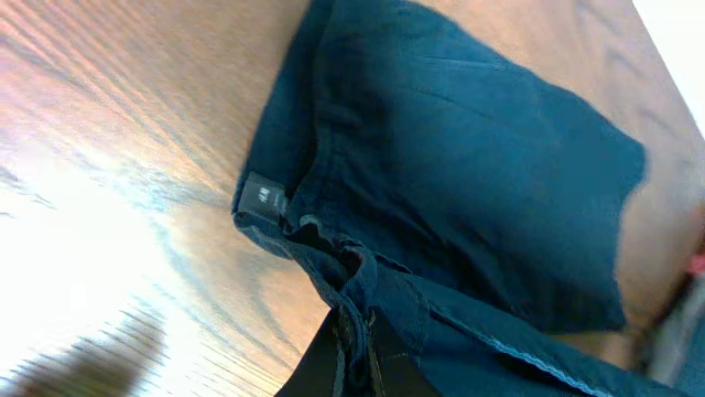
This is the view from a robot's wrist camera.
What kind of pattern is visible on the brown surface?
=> The brown surface has a streaked pattern resembling wood grain.
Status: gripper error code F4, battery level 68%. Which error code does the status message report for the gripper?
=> Error code F4.
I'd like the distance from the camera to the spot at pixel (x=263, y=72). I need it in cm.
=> 27.1 centimeters
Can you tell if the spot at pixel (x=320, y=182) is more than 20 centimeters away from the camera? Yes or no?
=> yes
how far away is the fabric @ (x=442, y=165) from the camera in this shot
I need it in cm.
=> 34.3 centimeters
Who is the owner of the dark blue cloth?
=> The photo does not show who owns the dark blue cloth.
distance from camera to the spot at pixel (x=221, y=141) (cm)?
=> 26.1 centimeters
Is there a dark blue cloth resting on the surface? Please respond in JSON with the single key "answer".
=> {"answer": "yes"}
